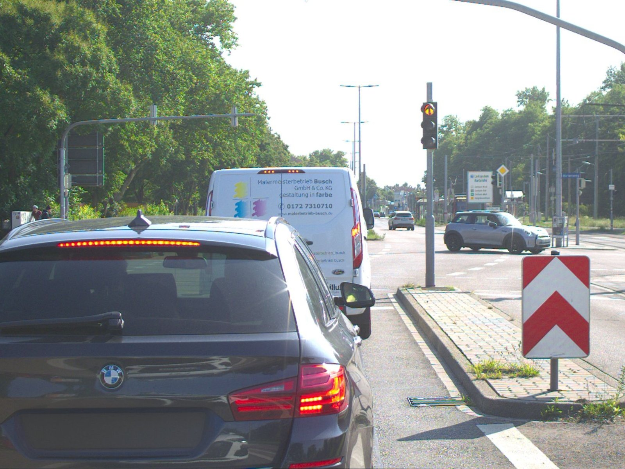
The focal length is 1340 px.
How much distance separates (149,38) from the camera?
6567 centimetres

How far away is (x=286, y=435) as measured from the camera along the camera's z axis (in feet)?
15.0

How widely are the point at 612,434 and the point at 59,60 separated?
50.9 metres

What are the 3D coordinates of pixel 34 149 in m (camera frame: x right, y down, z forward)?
(-11.66, -3.52, 56.15)

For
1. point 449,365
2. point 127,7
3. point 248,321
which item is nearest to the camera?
point 248,321

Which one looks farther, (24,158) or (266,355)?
(24,158)

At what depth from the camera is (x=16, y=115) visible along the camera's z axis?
2163 inches

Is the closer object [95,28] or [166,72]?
[95,28]

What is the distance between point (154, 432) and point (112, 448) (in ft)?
0.51

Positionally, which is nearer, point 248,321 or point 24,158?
point 248,321

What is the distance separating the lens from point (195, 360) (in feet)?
14.9

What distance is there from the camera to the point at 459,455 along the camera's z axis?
27.0ft

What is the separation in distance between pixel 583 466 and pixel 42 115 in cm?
4957

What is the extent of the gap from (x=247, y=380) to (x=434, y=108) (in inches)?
737

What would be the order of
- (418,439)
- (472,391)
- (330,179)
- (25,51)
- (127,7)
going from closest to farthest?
(418,439)
(472,391)
(330,179)
(25,51)
(127,7)

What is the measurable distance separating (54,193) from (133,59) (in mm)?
8521

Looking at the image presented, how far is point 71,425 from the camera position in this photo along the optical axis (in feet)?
15.1

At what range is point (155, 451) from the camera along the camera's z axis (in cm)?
465

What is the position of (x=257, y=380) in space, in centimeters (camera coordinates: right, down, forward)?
(-19, 50, 459)

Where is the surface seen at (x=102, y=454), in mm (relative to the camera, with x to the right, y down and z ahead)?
(-713, 742, 4557)

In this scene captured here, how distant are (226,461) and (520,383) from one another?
6.25 m

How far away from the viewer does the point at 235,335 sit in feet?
15.2

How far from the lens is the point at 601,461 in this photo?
8.06 metres
